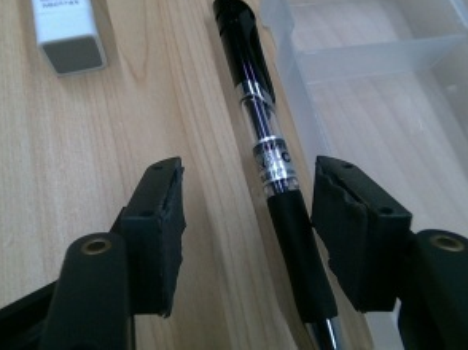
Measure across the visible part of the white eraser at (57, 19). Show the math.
Actual span ≈ 1.9 cm
Endpoints: (35, 24), (92, 13)
Span in the image = √((92 - 35)² + (24 - 13)²) = 58 px
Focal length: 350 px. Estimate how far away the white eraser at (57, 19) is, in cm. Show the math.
Depth = focal length × actual span / span in the image = 350 × 1.9 / 58 = 11.5 cm
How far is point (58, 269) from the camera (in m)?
0.104
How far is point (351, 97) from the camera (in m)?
0.138
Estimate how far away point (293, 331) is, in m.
0.104
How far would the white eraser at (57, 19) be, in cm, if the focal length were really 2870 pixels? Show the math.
Depth = focal length × actual span / span in the image = 2870 × 1.9 / 58 = 94.0 cm
